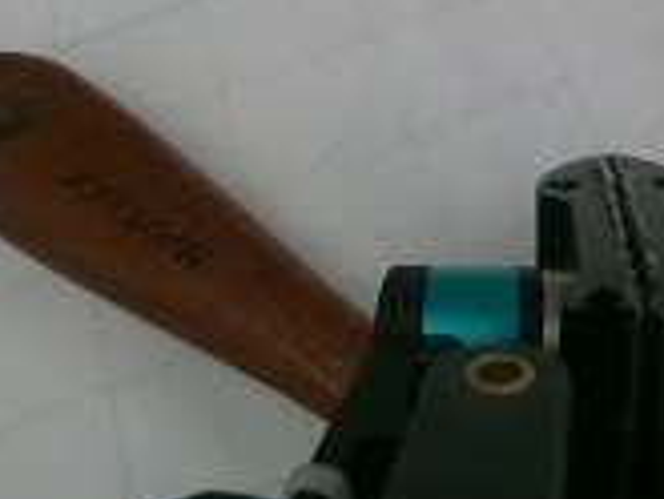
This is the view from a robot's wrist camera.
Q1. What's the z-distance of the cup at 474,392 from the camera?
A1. The camera can't see the cup from here.

Q2. Which object, pixel 195,496 or the brown handle at 130,223, has more distance to the camera?
A2. Between pixel 195,496 and the brown handle at 130,223, the one lying at greater depth is the brown handle at 130,223.

